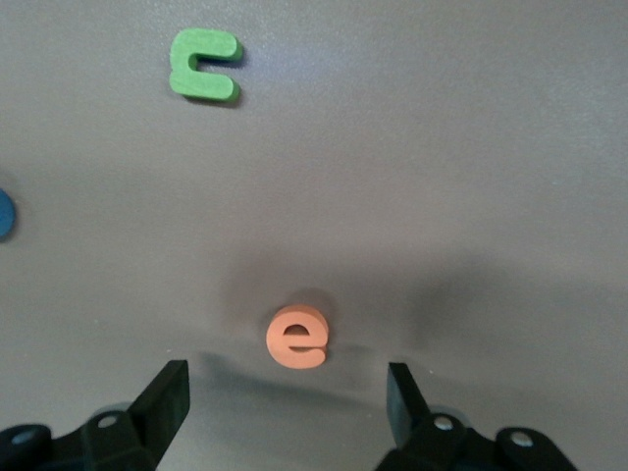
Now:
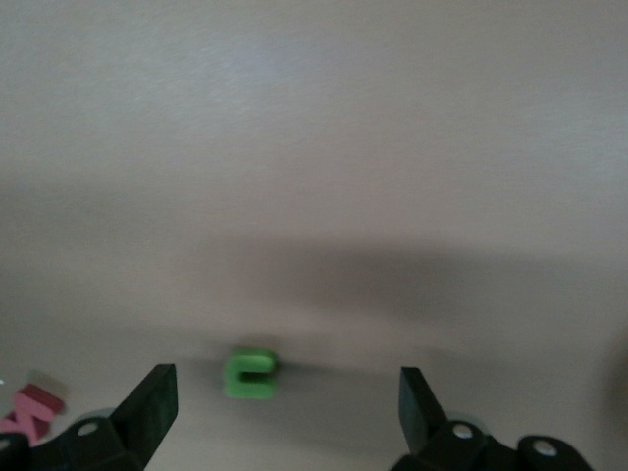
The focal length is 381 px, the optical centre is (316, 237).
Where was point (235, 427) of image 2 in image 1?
[183, 156]
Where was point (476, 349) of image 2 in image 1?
[523, 65]
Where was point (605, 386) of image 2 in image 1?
out of view
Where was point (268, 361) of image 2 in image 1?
[233, 41]
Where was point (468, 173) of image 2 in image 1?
out of view
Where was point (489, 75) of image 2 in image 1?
out of view
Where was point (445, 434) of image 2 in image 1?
on the gripper
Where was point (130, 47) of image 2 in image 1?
out of view
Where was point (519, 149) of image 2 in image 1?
out of view
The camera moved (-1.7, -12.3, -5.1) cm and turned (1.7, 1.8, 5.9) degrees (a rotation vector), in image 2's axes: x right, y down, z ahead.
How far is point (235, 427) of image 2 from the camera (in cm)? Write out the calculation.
Match in image 1: (183, 156)
Lens distortion: small
With the camera's turn undone = (183, 156) rotated by (-1.7, -1.8, -5.9) degrees = (163, 182)
Parallax in y = 182 - 427 = -245 px
Pixels from centre = 182 - 237 = -55 px
Depth = (focal length * move down - pixels from centre * move ahead) / parallax = (381 * (-12.3) - (-55) * (-5.1)) / (-245) = (-4686.3 - 280.5) / (-245) = -4966.8 / (-245) = 20.3 cm
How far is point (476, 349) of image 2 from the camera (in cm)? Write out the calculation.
Match in image 1: (523, 65)
Lens distortion: small
With the camera's turn undone = (523, 65) rotated by (-1.7, -1.8, -5.9) degrees = (488, 62)
Parallax in y = 62 - 349 = -287 px
Pixels from centre = 62 - 237 = -175 px
Depth = (focal length * move down - pixels from centre * move ahead) / parallax = (381 * (-12.3) - (-175) * (-5.1)) / (-287) = (-4686.3 - 892.5) / (-287) = -5578.8 / (-287) = 19.4 cm
